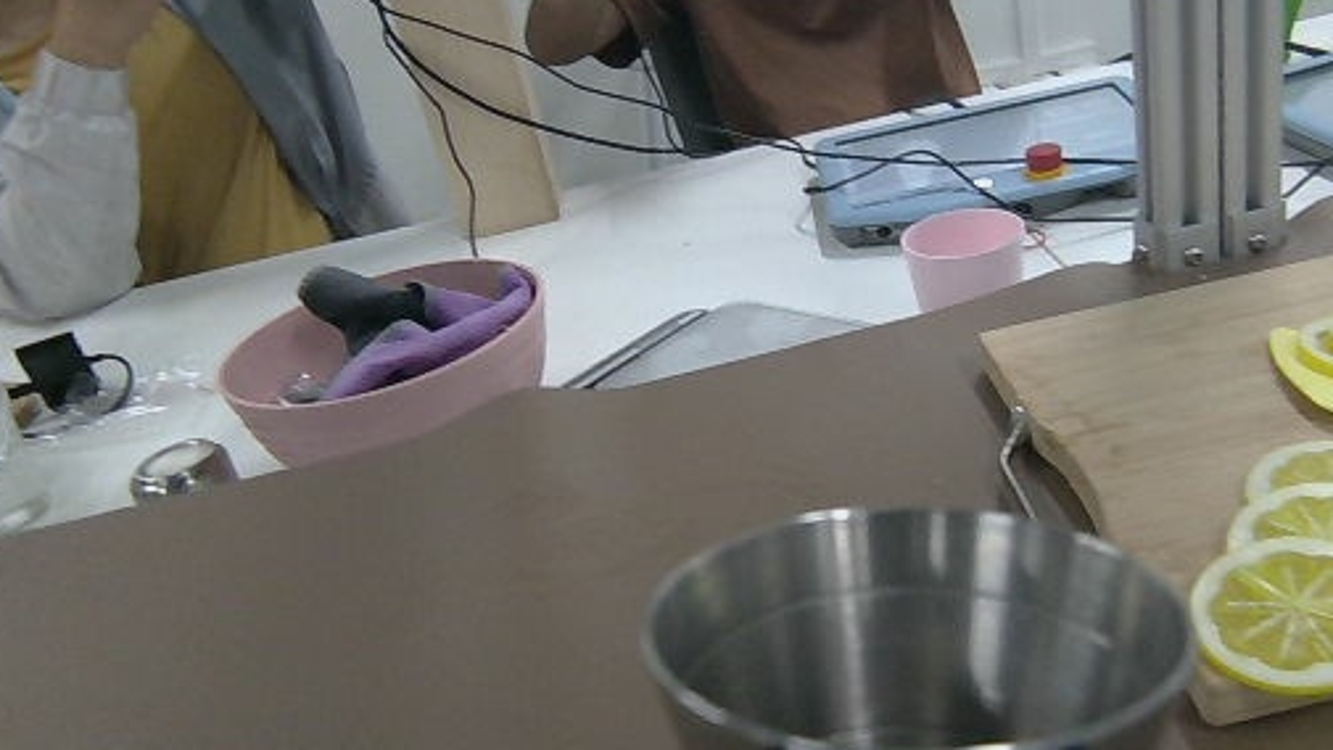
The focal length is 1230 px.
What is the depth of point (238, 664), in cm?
45.9
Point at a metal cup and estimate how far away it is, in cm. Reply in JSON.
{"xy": [919, 698], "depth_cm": 17.4}
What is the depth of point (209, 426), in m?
0.874
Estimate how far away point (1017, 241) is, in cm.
73.5
